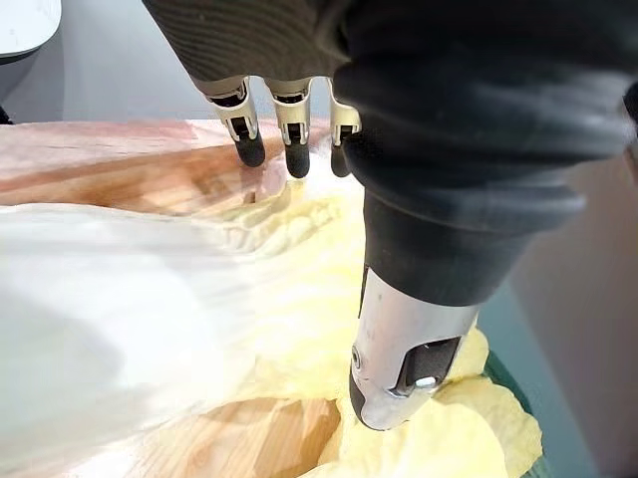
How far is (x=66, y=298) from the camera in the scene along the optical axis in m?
0.141

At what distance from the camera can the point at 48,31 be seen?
530 millimetres

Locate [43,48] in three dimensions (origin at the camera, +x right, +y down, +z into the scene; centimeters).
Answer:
(-57.8, -40.7, 59.9)

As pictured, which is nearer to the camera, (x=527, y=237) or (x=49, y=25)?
(x=527, y=237)

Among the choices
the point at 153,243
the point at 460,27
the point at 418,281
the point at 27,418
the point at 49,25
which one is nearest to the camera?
the point at 460,27

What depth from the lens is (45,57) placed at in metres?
0.602

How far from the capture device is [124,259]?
0.156 m

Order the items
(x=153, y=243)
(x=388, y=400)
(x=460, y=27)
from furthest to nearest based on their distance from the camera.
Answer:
(x=153, y=243)
(x=388, y=400)
(x=460, y=27)

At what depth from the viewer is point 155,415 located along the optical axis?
0.152 metres

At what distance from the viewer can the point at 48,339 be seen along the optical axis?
5.27 inches

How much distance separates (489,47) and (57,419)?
19.2 centimetres

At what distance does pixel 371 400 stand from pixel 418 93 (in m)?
0.085

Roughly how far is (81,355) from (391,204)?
15.9 cm

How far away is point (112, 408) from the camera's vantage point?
140mm

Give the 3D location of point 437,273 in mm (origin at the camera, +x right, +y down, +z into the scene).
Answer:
(23, 5, 63)

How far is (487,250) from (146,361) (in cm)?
16.4

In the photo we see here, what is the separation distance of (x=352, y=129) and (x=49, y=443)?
19.5 centimetres

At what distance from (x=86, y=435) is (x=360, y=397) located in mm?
130

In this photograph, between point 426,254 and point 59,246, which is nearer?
point 426,254

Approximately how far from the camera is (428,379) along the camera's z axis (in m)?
0.085

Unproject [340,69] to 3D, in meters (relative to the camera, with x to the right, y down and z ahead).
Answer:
(0.003, -0.039, 0.065)

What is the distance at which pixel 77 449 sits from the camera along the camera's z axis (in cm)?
13.3

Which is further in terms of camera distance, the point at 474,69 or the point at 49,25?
the point at 49,25
